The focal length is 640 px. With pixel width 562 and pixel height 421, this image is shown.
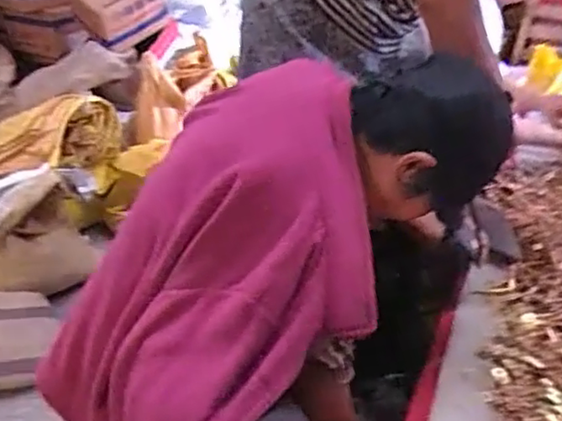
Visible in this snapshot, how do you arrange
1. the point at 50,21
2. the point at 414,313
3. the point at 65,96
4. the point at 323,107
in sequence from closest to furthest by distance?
the point at 323,107, the point at 414,313, the point at 65,96, the point at 50,21

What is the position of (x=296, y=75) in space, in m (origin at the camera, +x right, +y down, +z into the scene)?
(0.020, -0.186, 0.876)

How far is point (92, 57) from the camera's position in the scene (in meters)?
1.964

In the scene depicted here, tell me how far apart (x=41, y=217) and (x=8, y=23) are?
1.273 meters

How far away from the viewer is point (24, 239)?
1.554 m

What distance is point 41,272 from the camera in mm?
1658

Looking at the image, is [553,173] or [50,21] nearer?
[553,173]

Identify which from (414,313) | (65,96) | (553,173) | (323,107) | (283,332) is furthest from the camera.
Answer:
(65,96)

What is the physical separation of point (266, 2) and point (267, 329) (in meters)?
0.650

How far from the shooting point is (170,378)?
772 mm

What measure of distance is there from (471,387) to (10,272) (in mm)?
1177

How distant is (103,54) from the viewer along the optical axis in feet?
6.588

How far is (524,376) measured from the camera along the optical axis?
883 mm

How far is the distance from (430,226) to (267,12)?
1.555 feet

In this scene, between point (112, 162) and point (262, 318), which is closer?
point (262, 318)

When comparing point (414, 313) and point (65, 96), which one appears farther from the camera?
point (65, 96)

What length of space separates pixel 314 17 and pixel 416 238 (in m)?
0.423

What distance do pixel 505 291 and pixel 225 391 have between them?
540 millimetres

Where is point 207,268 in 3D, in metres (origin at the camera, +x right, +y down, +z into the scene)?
(-0.093, 0.074, 0.798)

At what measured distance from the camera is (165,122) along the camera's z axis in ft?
7.014

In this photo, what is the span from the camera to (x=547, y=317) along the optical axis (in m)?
0.997

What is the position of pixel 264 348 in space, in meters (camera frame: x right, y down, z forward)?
(-0.020, 0.159, 0.737)

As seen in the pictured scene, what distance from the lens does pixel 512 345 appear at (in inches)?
37.34
